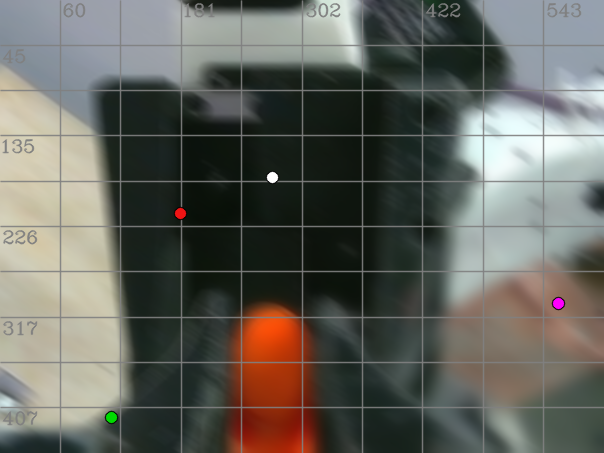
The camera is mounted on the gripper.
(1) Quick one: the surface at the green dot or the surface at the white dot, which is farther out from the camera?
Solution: surface at the white dot
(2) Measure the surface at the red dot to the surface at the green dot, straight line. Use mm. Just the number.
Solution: 120
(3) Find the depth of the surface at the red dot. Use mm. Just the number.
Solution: 200
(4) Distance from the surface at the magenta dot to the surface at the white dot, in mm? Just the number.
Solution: 966
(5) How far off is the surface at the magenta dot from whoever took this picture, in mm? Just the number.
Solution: 1073
